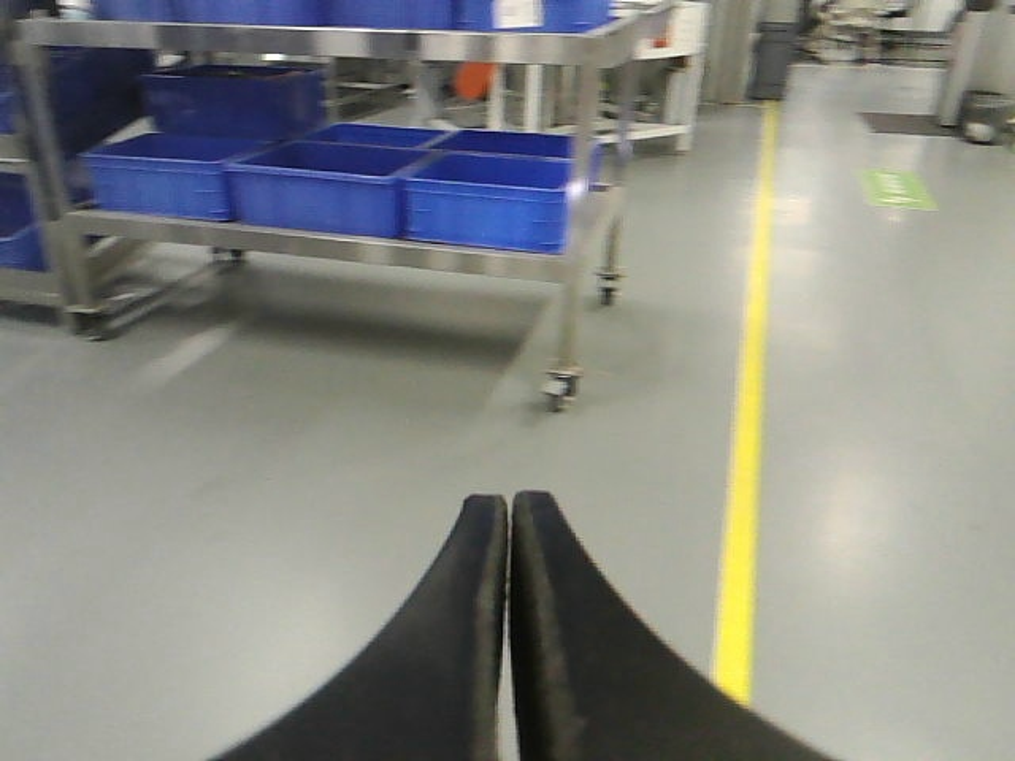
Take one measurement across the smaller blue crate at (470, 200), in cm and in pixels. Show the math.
Real span ≈ 40.8 cm
Opposite edges: (408, 196), (566, 207)
Apparent span = √((566 - 408)² + (207 - 196)²) = 158 px
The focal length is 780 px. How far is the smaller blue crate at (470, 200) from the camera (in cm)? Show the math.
Distance from the camera = focal length · real span / apparent span = 780 · 40.8 / 158 = 201.4 cm
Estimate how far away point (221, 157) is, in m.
2.43
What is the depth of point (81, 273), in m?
2.33
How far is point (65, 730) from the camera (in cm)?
116.5
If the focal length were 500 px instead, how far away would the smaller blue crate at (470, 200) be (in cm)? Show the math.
Distance from the camera = focal length · real span / apparent span = 500 · 40.8 / 158 = 129.1 cm
